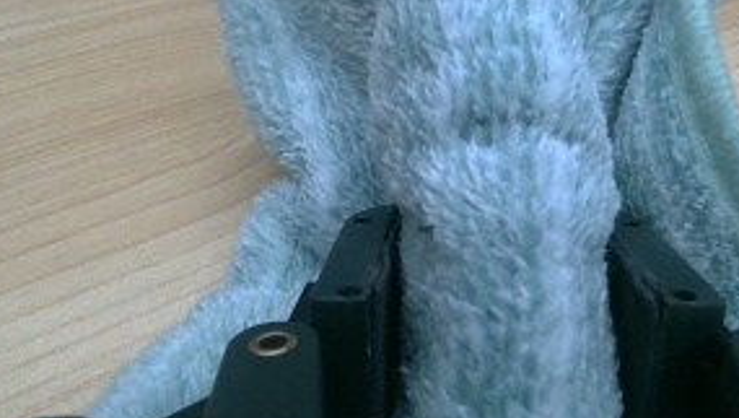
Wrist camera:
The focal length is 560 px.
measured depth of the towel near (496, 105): 7.6 cm.
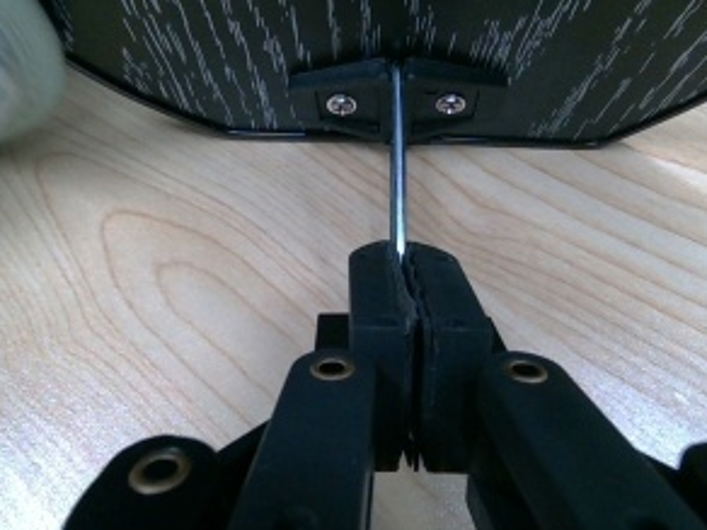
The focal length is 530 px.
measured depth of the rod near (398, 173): 9.7 cm.
